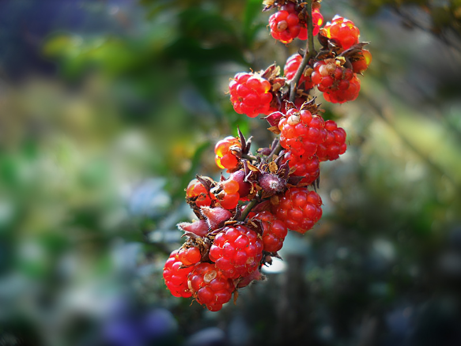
Question: Tell me how wide the red raspberry near (x=237, y=251) is. (Unit: inches) Number only.
Answer: 0.5

Question: Guess how far the red raspberry near (x=237, y=251) is from the lens. (Unit: inches) Number only.
Answer: 4.0

Question: Tell me how far into the scene the pinkish unripe fruit near (x=215, y=216) sits, measured from the camera. (Unit: inches) Number only.
Answer: 4.4

